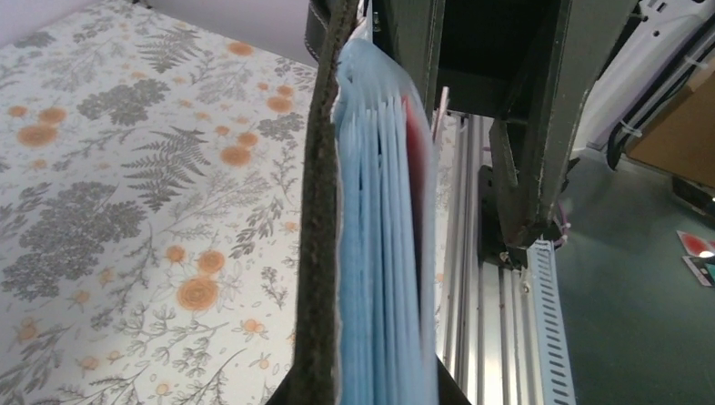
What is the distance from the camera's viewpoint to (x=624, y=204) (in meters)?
0.71

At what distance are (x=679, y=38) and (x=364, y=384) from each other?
83.8 cm

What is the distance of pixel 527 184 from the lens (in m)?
0.10

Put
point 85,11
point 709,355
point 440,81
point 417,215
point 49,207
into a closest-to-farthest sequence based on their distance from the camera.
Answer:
point 417,215 → point 440,81 → point 49,207 → point 709,355 → point 85,11

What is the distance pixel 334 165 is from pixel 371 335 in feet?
0.10

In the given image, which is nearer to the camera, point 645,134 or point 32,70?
point 32,70

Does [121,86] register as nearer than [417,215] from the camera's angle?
No

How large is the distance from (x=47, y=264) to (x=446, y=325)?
1.404ft

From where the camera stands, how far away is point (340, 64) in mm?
82

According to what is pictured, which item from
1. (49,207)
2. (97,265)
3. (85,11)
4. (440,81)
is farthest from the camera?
(85,11)

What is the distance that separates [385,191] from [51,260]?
1.489 ft

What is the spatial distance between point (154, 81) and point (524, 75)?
631 millimetres

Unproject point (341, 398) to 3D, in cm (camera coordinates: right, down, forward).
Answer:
(-0.2, 3.1, 6.1)

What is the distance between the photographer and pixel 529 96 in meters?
0.13

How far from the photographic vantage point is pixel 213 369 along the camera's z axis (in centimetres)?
36.6

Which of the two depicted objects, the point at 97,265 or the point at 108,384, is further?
the point at 97,265

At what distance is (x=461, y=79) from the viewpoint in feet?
0.49

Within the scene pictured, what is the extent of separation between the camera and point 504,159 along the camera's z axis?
122mm

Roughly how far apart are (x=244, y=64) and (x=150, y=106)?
196 mm

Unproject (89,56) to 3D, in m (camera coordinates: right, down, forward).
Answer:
(-0.418, -0.227, 0.615)

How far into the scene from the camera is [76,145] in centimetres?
49.7

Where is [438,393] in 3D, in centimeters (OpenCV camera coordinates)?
(1.3, 3.0, 6.2)

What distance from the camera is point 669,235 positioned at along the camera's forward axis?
0.68m
